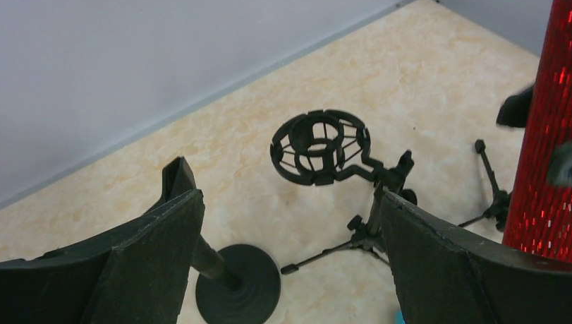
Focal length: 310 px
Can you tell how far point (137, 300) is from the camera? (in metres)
0.088m

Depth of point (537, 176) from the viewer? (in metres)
0.121m

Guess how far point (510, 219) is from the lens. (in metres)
0.145m

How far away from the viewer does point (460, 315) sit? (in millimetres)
77mm

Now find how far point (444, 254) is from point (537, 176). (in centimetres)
7.0cm

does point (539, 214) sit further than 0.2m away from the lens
No

